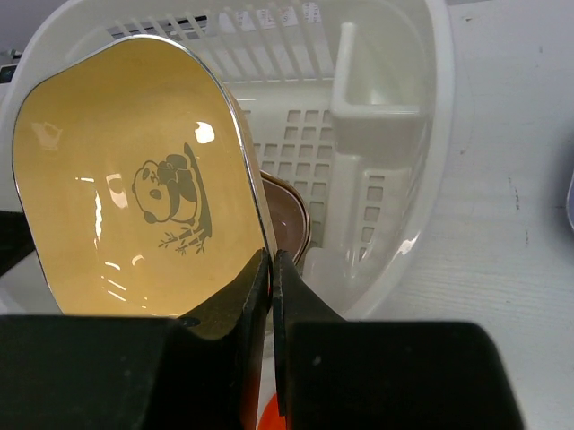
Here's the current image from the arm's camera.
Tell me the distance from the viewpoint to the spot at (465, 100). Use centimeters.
~36.5 centimeters
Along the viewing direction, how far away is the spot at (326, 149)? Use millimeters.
~395 millimeters
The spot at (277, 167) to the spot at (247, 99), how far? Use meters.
~0.102 meters
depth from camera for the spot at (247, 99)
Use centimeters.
~43.8 centimeters
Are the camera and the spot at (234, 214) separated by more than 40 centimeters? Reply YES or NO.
NO
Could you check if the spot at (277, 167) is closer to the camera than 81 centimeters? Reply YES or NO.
YES
